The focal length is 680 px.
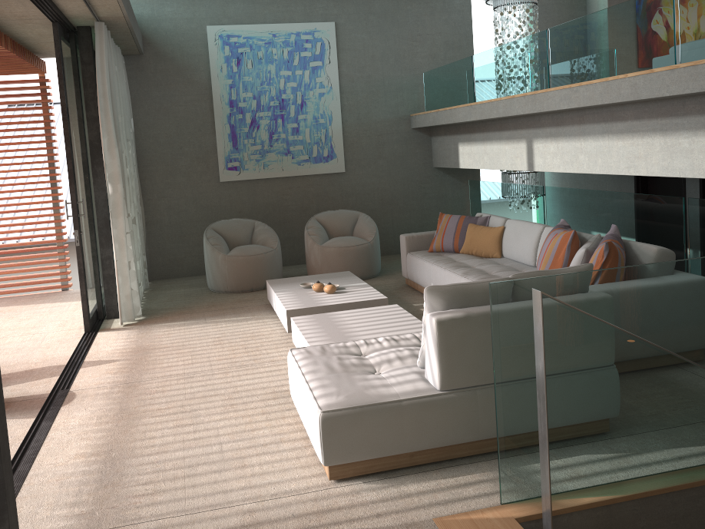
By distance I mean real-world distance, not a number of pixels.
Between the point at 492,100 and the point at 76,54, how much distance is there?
13.9 feet

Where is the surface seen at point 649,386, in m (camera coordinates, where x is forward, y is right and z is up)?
(3.16, 1.34, -0.55)

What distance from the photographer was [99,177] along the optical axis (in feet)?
22.0

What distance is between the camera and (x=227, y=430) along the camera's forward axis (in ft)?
13.2

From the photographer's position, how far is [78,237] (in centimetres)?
631

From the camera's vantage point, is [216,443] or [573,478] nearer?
[573,478]

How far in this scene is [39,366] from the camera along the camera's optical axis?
558 cm

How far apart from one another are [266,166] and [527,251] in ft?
13.6

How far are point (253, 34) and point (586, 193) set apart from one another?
4725 mm

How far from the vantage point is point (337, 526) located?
298cm

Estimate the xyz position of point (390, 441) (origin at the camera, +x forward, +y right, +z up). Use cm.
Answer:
(333, 18, -84)

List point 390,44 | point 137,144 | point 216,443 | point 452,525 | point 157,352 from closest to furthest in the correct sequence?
1. point 452,525
2. point 216,443
3. point 157,352
4. point 137,144
5. point 390,44

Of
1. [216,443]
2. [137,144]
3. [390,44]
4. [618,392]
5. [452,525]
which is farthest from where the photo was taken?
[390,44]

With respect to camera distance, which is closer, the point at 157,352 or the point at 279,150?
the point at 157,352

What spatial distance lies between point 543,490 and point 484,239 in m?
4.13

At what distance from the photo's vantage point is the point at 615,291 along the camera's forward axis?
9.98 ft

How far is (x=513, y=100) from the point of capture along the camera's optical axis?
6.53m

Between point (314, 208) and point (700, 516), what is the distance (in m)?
6.78

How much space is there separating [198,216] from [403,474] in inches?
248

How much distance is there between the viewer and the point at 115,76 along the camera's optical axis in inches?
266

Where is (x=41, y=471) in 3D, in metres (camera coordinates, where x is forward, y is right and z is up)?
(3.66, -1.64, -1.09)

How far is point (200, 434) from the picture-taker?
400cm
